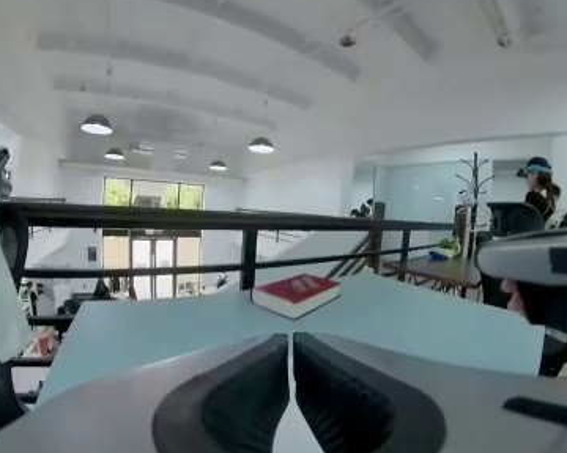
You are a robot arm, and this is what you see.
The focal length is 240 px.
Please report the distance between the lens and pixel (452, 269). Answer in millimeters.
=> Its depth is about 1365 mm.
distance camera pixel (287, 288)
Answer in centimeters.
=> Maybe 72.0 cm.
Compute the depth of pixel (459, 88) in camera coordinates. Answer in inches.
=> Somewhere near 110.8 in.
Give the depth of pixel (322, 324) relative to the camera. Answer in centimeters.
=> 59.8 cm.
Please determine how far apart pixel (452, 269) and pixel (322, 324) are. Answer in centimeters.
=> 128.3 cm
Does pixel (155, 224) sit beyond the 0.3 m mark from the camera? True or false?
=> True
